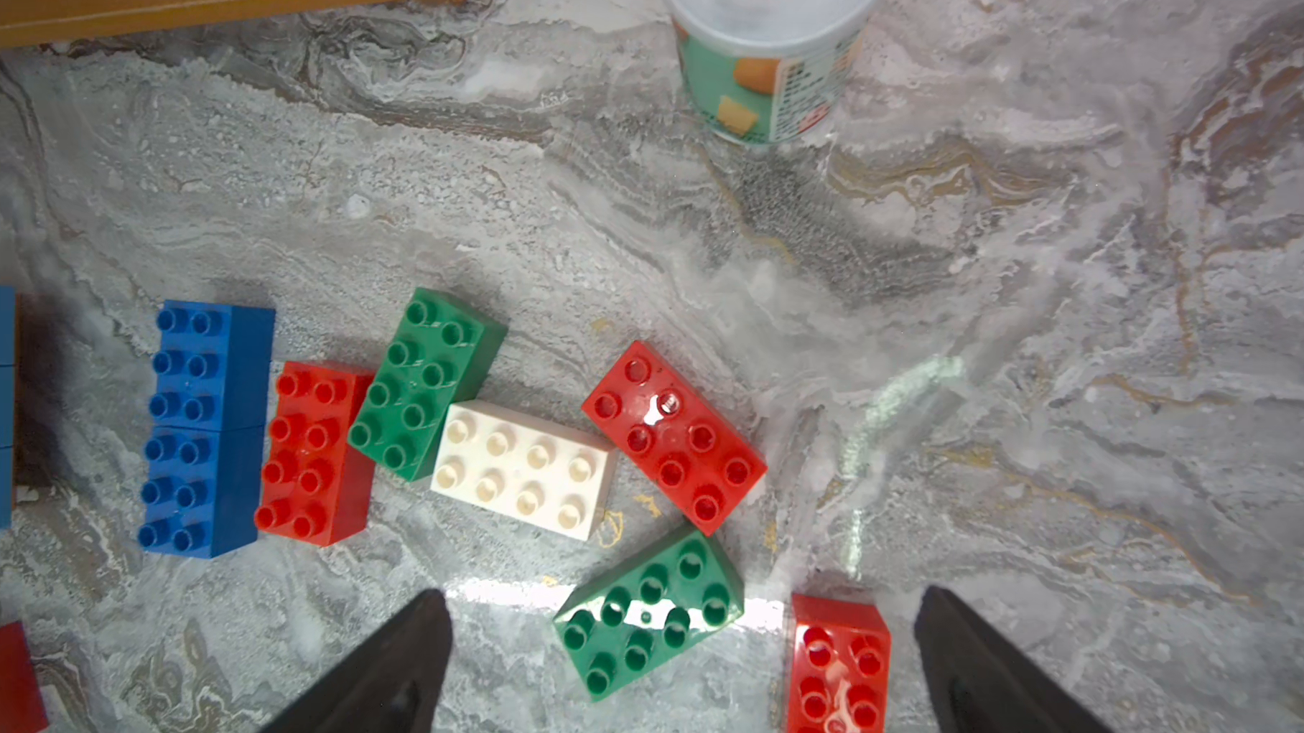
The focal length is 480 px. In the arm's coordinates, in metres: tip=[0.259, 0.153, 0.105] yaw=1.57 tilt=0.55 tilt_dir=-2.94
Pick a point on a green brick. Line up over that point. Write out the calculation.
Green brick: pixel (446, 340)
Spot straight below the gripper: (707, 516)
Offset right in the image ≈ -0.097 m
Offset up in the image ≈ 0.056 m
Image right, in the arm's axes = (cos(yaw), sin(yaw)) = (cos(1.57), sin(1.57)) = (0.001, 1.000)
Image up, in the arm's axes = (-sin(yaw), cos(yaw)) = (-1.000, 0.001)
Move = offset right · image right + offset up · image up = -0.097 · (0.001, 1.000) + 0.056 · (-1.000, 0.001) = (-0.056, -0.097) m
Target = tip + move = (0.259, 0.153) + (-0.056, -0.097) = (0.203, 0.056) m
Length of the move = √((-0.056)² + (-0.097)²) = 0.112 m
Already lined up (within 0.02 m)? 0.112 ≥ 0.02, so no
